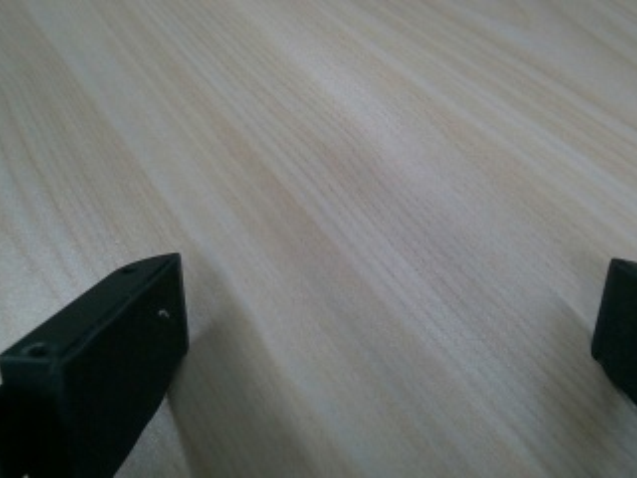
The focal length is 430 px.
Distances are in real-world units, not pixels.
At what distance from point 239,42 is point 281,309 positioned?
94mm

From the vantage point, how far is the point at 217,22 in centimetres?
15.1

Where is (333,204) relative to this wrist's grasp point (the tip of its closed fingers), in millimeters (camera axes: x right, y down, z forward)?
(-12, -16, 2)

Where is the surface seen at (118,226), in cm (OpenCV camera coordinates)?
(-5.2, -0.3, 11.5)

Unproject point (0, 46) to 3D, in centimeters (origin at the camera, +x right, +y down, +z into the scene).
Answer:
(-10.6, -6.5, 15.2)

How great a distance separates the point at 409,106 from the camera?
128mm

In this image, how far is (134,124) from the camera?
0.131m

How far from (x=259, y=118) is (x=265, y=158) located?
0.050 feet

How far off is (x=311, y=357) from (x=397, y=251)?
0.033 metres

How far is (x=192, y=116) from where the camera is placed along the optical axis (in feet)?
0.431

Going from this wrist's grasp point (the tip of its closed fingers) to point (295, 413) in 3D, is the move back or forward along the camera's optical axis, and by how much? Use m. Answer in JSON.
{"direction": "back", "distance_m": 0.021}

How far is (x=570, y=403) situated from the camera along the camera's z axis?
0.087 metres

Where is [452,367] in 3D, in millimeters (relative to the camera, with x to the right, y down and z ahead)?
(29, 28, 93)

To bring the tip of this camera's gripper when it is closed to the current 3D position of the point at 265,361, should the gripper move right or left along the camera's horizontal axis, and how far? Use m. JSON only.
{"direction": "left", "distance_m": 0.028}

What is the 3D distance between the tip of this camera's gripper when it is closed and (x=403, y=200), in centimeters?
1.8

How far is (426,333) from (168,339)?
0.179 feet

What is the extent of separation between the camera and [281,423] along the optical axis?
9.0 cm

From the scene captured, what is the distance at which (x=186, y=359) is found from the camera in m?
0.098

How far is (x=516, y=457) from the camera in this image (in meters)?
0.084

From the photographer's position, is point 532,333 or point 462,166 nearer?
point 532,333

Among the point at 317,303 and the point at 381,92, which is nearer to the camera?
the point at 317,303

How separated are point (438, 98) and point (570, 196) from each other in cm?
4.7

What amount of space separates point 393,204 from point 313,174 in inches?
0.92

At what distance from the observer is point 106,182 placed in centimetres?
12.2
